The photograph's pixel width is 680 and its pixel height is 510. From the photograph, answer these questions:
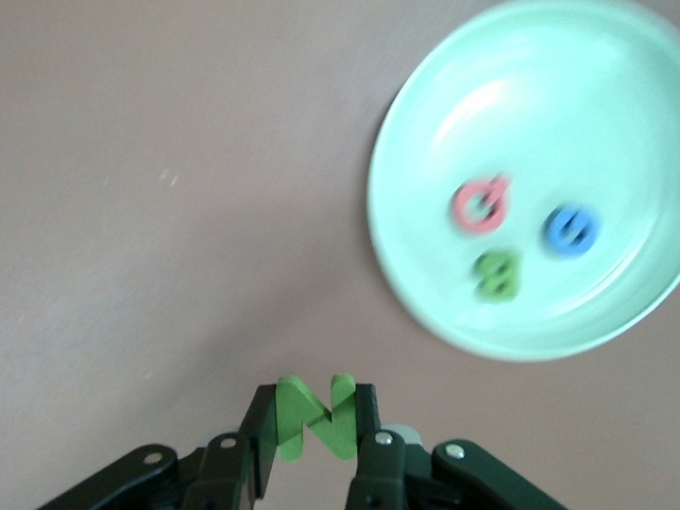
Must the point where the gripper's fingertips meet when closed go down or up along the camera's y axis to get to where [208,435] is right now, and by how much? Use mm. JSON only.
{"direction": "down", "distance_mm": 63}

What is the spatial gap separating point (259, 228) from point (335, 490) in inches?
7.63

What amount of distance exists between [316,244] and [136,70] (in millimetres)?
145

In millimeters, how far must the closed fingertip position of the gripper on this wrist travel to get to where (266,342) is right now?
113

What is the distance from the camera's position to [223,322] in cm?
26.7

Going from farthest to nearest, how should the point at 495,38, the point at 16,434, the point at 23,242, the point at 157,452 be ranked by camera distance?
the point at 16,434 > the point at 23,242 > the point at 495,38 > the point at 157,452

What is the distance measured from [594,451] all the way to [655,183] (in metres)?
0.19

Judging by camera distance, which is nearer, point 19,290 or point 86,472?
point 19,290

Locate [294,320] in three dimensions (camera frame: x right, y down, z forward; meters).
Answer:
(-0.031, 0.041, 0.267)

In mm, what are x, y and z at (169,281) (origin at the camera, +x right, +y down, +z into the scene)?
(-110, 15, 260)

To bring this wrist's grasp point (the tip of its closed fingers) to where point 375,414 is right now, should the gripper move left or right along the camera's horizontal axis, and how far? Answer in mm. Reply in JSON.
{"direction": "right", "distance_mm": 22}

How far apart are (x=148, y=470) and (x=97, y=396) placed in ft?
0.69

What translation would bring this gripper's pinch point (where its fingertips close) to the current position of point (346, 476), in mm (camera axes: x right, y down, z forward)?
(14, 97, 127)

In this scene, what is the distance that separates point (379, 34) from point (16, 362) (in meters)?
0.31

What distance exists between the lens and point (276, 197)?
9.91 inches

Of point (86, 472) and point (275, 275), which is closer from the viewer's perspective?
point (275, 275)

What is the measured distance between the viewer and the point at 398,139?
23.1 cm

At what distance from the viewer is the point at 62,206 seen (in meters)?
0.25

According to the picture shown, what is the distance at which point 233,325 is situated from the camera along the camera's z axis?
10.51 inches

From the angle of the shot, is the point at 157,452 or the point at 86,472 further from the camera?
the point at 86,472

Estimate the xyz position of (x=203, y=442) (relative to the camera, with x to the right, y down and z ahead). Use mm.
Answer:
(-96, 128, 282)

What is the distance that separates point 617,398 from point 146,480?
12.04 inches

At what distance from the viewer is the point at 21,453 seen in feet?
0.92

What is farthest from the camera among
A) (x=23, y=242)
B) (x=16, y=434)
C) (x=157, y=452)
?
(x=16, y=434)

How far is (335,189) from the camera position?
25.2 centimetres

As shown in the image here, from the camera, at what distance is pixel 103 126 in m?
0.24

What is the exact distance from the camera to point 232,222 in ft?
0.83
